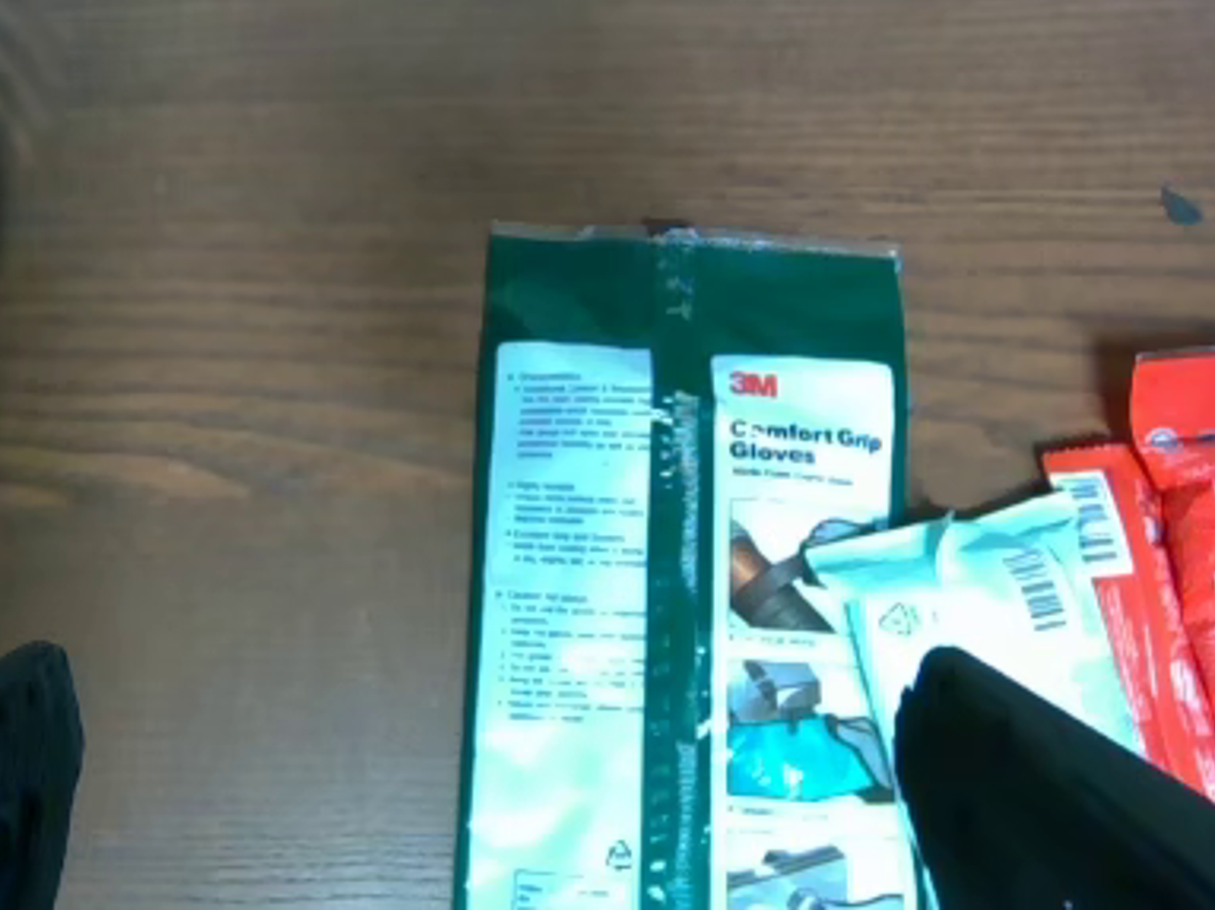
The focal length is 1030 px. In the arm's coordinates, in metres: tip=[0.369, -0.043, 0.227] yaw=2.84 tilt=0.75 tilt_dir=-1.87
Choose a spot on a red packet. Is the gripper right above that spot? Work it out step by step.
Red packet: at (1096, 470)
Going straight down, the gripper lands at: (476, 665)
Gap right in the picture ≈ 0.195 m
Gap up in the picture ≈ 0.060 m
Picture right, in the arm's axes = (cos(yaw), sin(yaw)) = (cos(2.84), sin(2.84)) = (-0.955, 0.297)
Picture up, in the arm's axes = (-sin(yaw), cos(yaw)) = (-0.297, -0.955)
Move = gap right * picture right + gap up * picture up = 0.195 * (-0.955, 0.297) + 0.060 * (-0.297, -0.955) = (-0.204, 0.001) m
New position = tip + move = (0.369, -0.043) + (-0.204, 0.001) = (0.165, -0.042) m
Length of the move = sqrt((-0.204)^2 + 0.001^2) = 0.204 m
Lined up (within 0.02 m)? 0.204 >= 0.02, so no
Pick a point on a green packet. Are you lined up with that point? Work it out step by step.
Green packet: at (696, 385)
Going straight down, the gripper lands at: (476, 665)
Gap right in the picture ≈ 0.070 m
Gap up in the picture ≈ 0.087 m
Picture right, in the arm's axes = (cos(yaw), sin(yaw)) = (cos(2.84), sin(2.84)) = (-0.955, 0.297)
Picture up, in the arm's axes = (-sin(yaw), cos(yaw)) = (-0.297, -0.955)
Move = gap right * picture right + gap up * picture up = 0.070 * (-0.955, 0.297) + 0.087 * (-0.297, -0.955) = (-0.093, -0.062) m
New position = tip + move = (0.369, -0.043) + (-0.093, -0.062) = (0.276, -0.105) m
Length of the move = sqrt((-0.093)^2 + (-0.062)^2) = 0.112 m
Lined up (within 0.02 m)? 0.112 >= 0.02, so no
